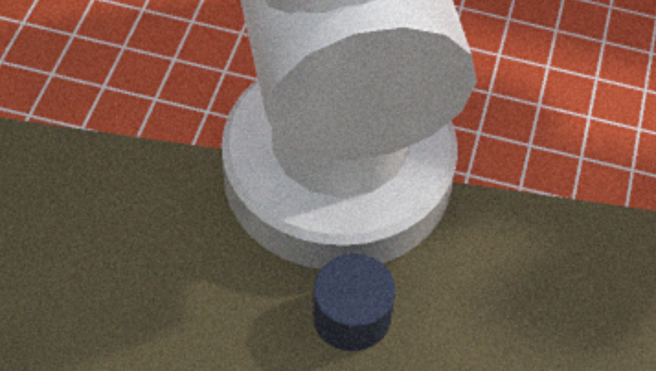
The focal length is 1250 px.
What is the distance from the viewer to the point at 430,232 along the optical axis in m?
0.696

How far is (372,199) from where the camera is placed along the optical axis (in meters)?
0.671

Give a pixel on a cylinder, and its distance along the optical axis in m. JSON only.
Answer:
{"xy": [353, 302], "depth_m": 0.643}

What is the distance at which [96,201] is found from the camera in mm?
708

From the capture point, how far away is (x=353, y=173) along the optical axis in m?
0.654

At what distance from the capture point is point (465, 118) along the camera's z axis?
0.745m

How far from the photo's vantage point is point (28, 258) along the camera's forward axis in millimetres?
688
